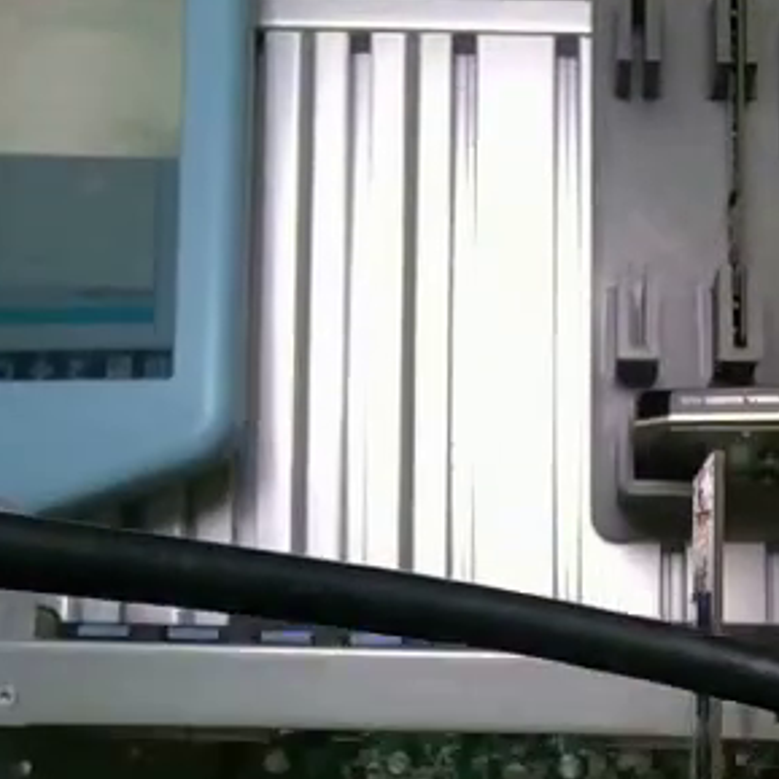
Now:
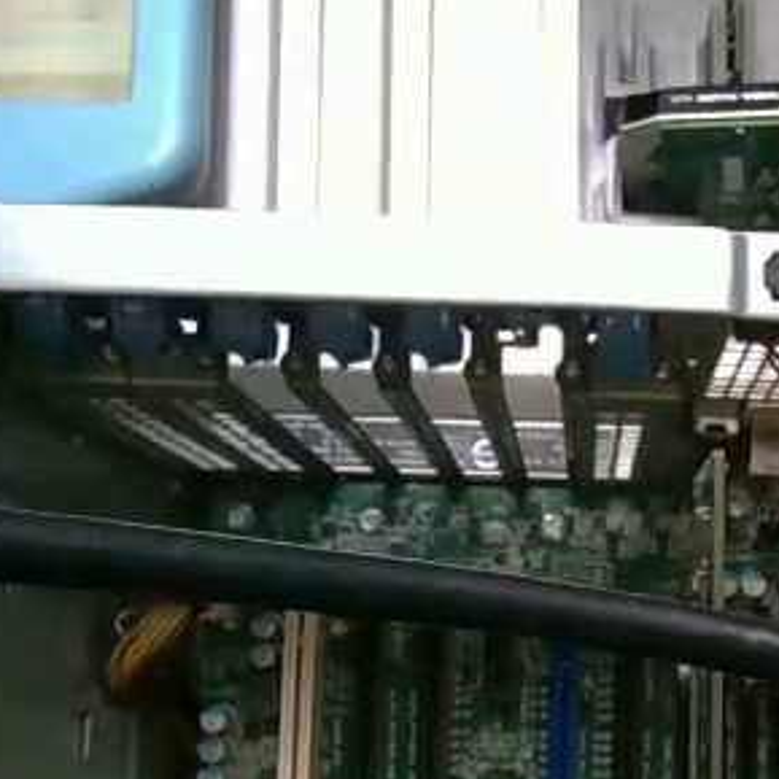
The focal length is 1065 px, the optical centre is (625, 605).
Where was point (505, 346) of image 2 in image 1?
hidden
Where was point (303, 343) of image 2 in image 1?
hidden
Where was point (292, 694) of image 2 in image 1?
out of view
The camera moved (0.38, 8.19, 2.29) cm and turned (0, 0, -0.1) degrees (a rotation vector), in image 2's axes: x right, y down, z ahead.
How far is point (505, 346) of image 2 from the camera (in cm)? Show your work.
In image 1: hidden, so can't triangulate
Estimated depth: about 23.7 cm
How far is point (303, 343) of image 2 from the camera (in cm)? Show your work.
In image 1: hidden, so can't triangulate
Estimated depth: about 23.4 cm
